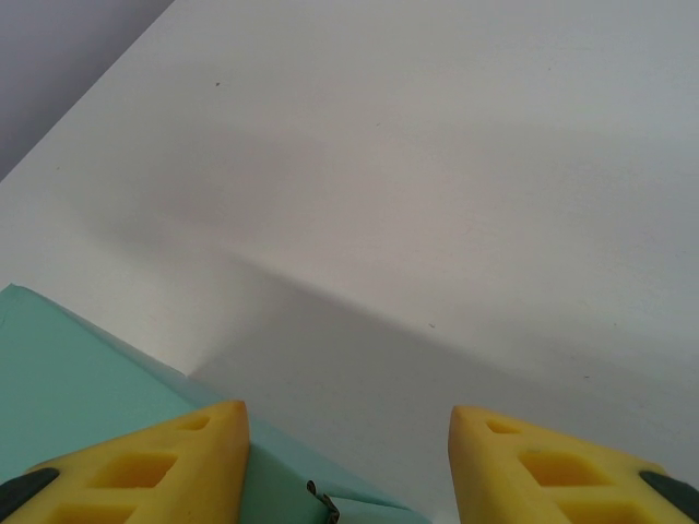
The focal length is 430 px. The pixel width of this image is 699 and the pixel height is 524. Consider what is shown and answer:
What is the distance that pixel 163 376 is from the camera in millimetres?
120

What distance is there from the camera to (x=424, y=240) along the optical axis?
22.8 centimetres

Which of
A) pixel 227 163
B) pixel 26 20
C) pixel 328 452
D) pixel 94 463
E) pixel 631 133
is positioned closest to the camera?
pixel 94 463

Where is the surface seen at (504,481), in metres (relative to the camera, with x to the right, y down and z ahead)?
(0.024, 0.034, 0.066)

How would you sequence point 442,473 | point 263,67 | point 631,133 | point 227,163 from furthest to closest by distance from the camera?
point 263,67
point 227,163
point 631,133
point 442,473

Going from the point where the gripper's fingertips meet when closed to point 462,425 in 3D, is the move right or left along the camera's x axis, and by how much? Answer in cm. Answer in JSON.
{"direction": "right", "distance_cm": 2.2}

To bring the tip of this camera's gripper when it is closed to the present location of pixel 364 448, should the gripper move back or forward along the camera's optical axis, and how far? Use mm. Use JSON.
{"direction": "forward", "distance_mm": 91}

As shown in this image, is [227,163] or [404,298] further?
[227,163]

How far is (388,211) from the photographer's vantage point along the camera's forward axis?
248 mm

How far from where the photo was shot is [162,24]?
1.826ft

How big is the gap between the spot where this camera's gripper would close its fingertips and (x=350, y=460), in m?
0.103

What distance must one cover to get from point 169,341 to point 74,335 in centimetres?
13.5

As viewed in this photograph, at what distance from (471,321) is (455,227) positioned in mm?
54

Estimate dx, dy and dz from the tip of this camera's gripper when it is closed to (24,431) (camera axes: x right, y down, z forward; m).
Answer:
(-0.087, 0.009, 0.018)

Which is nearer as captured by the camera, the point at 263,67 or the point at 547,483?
the point at 547,483

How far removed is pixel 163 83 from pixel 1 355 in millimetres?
407

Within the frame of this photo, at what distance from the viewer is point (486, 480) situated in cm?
7.3

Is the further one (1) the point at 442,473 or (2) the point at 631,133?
(2) the point at 631,133

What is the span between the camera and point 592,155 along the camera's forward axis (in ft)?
0.708

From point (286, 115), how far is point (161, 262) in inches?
5.84

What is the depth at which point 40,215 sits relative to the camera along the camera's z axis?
412 millimetres

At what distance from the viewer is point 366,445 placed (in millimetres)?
184

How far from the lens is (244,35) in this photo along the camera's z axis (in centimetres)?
44.4

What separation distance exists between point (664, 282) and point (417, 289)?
0.341 feet

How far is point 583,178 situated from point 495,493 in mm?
187

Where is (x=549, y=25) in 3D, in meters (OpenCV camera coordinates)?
(0.130, -0.154, 0.276)

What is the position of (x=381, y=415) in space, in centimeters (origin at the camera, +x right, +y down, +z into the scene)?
(1.3, 6.8, 18.9)
